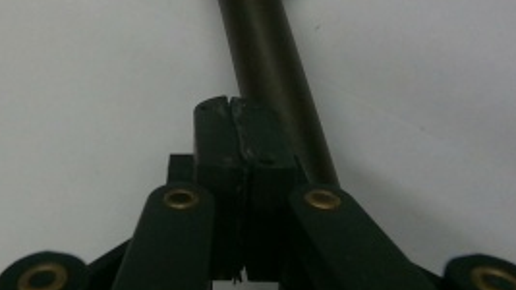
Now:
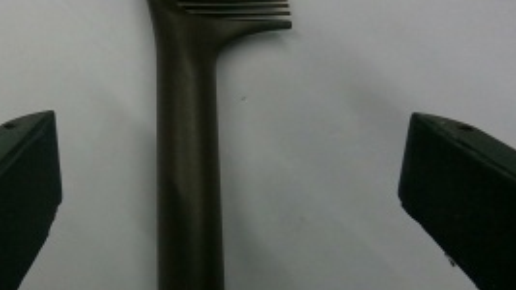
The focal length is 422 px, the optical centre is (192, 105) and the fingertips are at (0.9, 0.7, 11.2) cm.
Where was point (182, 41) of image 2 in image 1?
out of view
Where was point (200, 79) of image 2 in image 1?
[265, 4]
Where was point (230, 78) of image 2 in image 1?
[299, 11]
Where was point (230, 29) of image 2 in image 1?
out of view
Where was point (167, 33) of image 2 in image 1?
out of view
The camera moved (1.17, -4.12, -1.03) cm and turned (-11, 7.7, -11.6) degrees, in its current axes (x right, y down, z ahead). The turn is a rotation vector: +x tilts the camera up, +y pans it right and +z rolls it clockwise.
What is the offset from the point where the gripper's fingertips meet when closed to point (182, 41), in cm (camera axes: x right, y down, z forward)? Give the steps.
In image 1: out of view, so can't triangulate
Estimated depth: about 13.2 cm
Right of the camera = (x - centre x) * depth / focal length = (182 - 192) * 13.2 / 422 = -0.3 cm
Down from the camera = (y - centre y) * depth / focal length = (41 - 105) * 13.2 / 422 = -2.0 cm
Offset = (right, down, depth) - fingertips = (-0.3, -2.0, 13.2) - (0.9, 0.7, 11.2) = (-1.2, -2.7, 2.0) cm
Between the fingers? no
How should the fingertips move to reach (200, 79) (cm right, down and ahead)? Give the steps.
In image 1: (265, 4)
Lens distortion: small
Corrected for the turn = (265, 4) rotated by (11, -7.7, 11.6) degrees = (239, -72)
Disparity in y = -72 - 79 = -151 px
Pixels from centre = -72 - 105 = -177 px
Depth = (focal length * move down - pixels from centre * move ahead) / disparity = (422 * (-4.12) - (-177) * (-1.03)) / (-151) = (-1738.64 - 182.31) / (-151) = -1920.95 / (-151) = 12.7 cm
Right of the camera = (x - centre x) * depth / focal length = (200 - 192) * 12.7 / 422 = 0.2 cm
Down from the camera = (y - centre y) * depth / focal length = (79 - 105) * 12.7 / 422 = -0.8 cm
Offset = (right, down, depth) - fingertips = (0.2, -0.8, 12.7) - (0.9, 0.7, 11.2) = (-0.7, -1.5, 1.5) cm
Between the fingers? no
